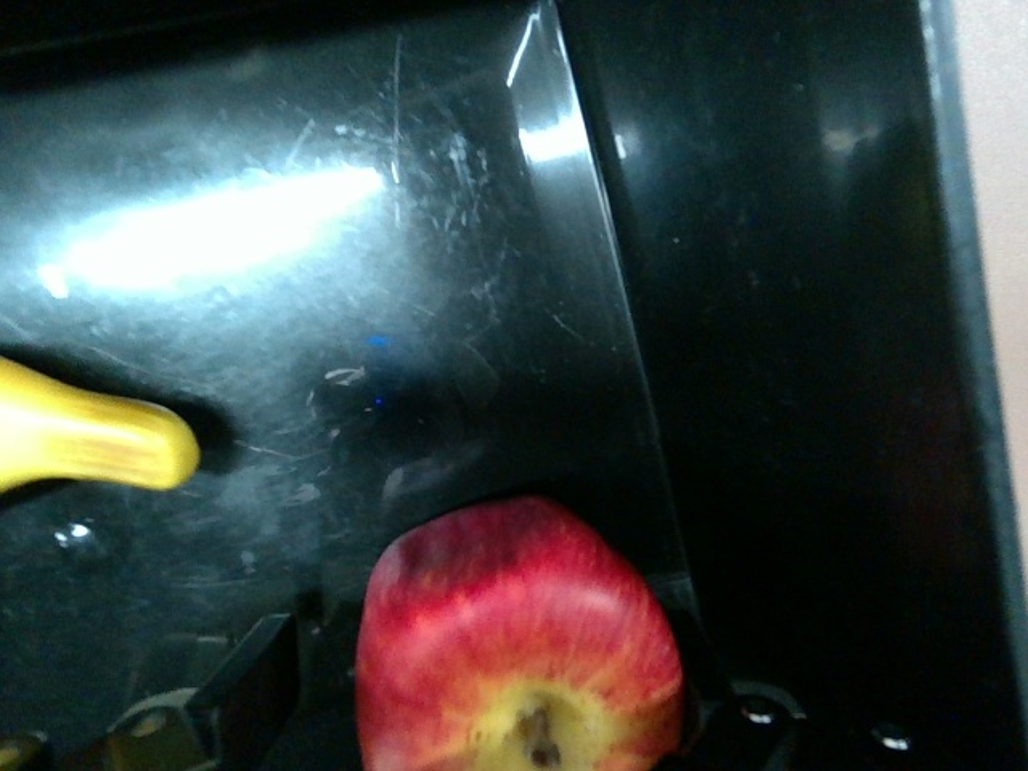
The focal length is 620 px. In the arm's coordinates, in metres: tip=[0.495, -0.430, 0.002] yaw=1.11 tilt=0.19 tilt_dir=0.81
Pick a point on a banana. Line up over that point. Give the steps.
Banana: pixel (61, 432)
Going straight down, the gripper lands at: (479, 627)
Offset right in the image ≈ -0.086 m
Offset up in the image ≈ 0.060 m
Image right, in the arm's axes = (cos(yaw), sin(yaw)) = (cos(1.11), sin(1.11)) = (0.445, 0.896)
Image up, in the arm's axes = (-sin(yaw), cos(yaw)) = (-0.896, 0.445)
Move = offset right × image right + offset up × image up = -0.086 × (0.445, 0.896) + 0.060 × (-0.896, 0.445) = (-0.092, -0.050) m
Target = tip + move = (0.495, -0.430) + (-0.092, -0.050) = (0.403, -0.480) m
Length of the move = √((-0.092)² + (-0.050)²) = 0.105 m
Already lined up (within 0.02 m)? 0.105 ≥ 0.02, so no
